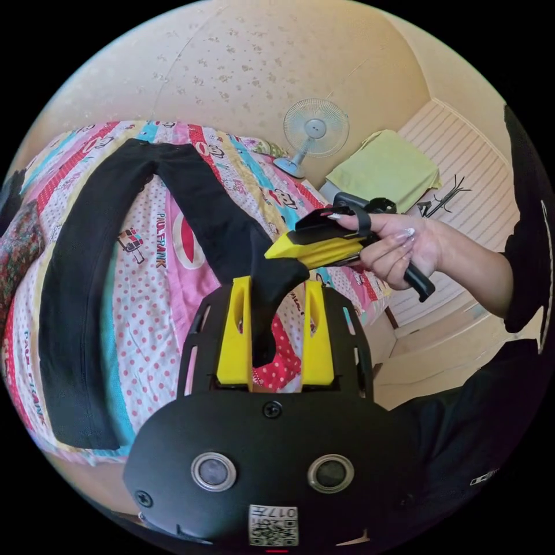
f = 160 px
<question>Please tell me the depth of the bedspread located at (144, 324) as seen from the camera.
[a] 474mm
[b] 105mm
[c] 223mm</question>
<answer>c</answer>
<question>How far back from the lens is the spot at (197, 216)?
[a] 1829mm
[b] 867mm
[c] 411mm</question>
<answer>c</answer>
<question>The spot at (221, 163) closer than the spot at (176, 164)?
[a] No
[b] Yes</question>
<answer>a</answer>
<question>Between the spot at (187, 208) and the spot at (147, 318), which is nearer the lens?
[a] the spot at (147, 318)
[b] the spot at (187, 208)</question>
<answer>a</answer>
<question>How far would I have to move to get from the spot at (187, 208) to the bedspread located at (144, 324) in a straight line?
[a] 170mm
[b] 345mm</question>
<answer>b</answer>
